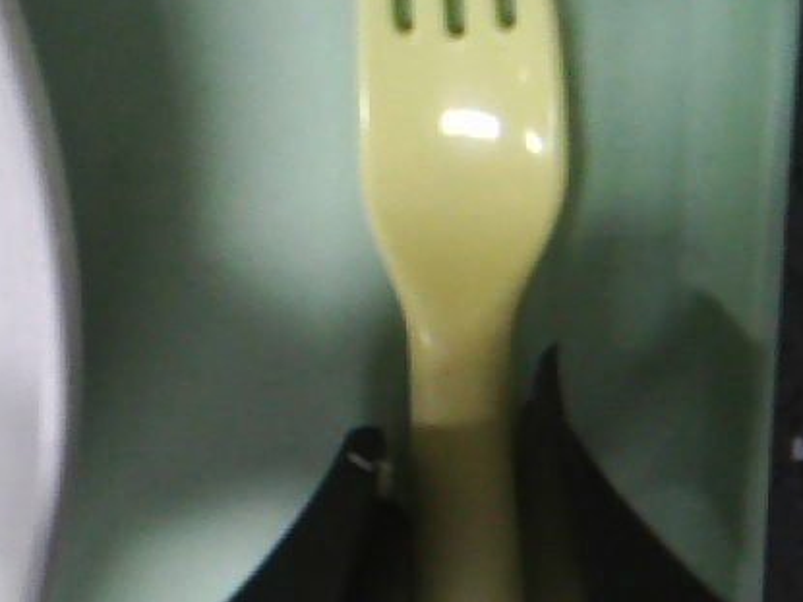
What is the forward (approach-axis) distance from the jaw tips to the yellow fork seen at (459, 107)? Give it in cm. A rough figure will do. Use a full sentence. In the gripper's forward direction, the gap from the tips to the yellow fork seen at (459, 107) measures 1 cm.
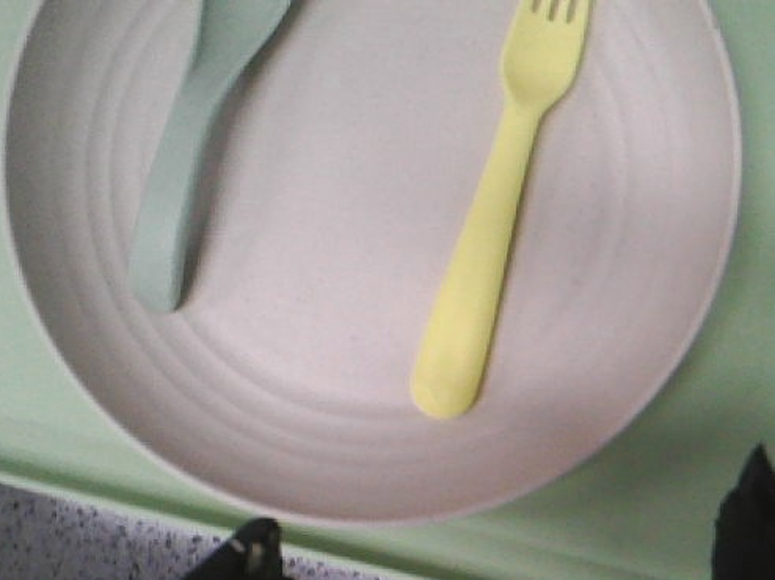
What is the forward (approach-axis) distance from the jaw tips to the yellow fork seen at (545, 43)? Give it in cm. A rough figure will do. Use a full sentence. In the gripper's forward direction, the gap from the tips to the yellow fork seen at (545, 43) measures 19 cm.
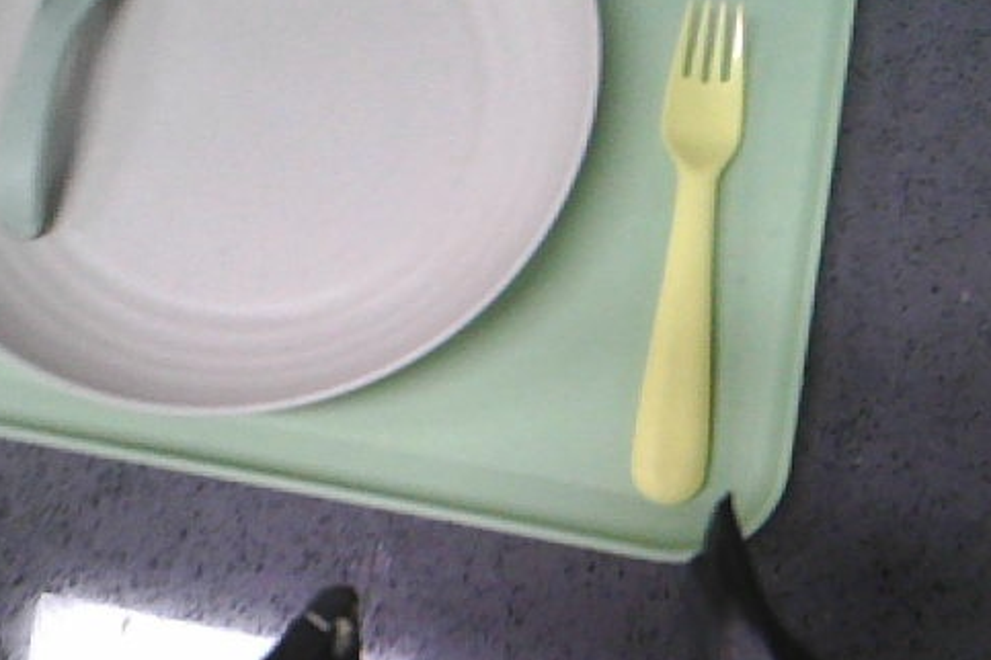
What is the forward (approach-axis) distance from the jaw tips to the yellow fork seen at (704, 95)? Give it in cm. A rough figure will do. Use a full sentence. In the gripper's forward direction, the gap from the tips to the yellow fork seen at (704, 95) measures 24 cm.
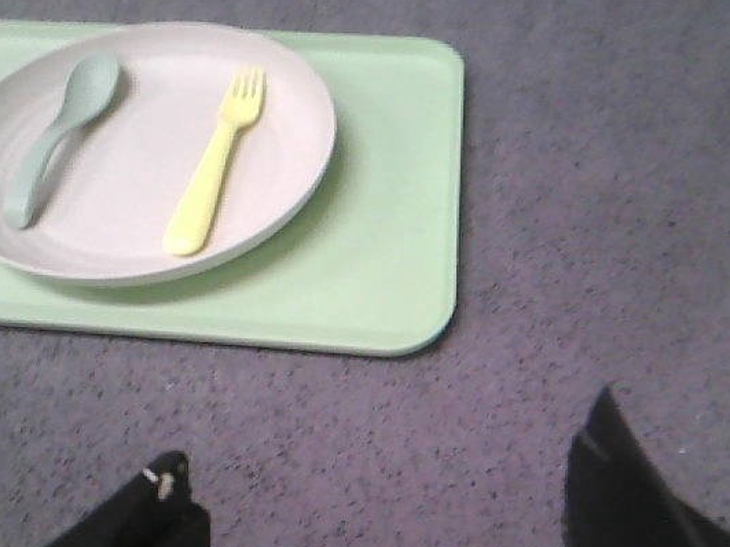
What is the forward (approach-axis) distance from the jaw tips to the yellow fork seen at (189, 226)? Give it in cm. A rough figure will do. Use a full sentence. In the gripper's forward direction, the gap from the tips to the yellow fork seen at (189, 226) measures 27 cm.
